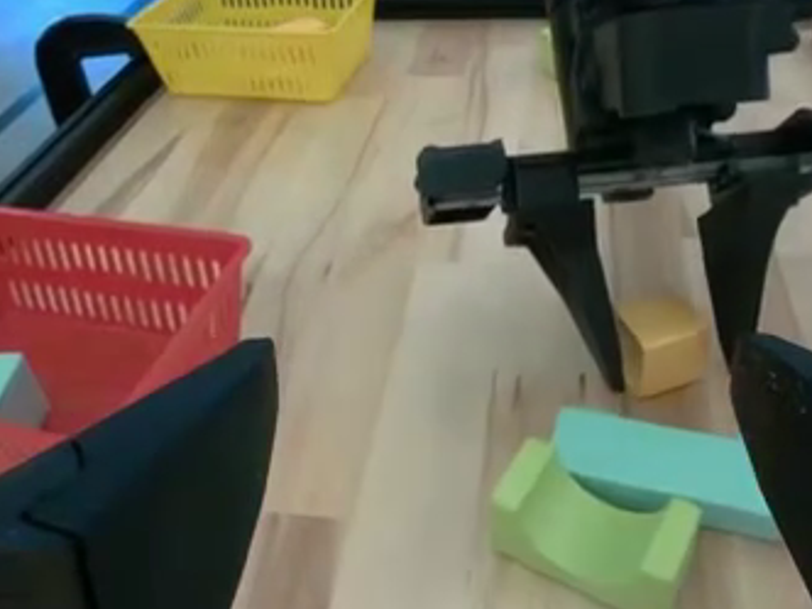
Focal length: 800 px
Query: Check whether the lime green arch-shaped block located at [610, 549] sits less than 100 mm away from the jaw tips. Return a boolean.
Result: false
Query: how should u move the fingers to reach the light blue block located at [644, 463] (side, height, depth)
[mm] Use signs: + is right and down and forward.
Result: 64, 114, 137
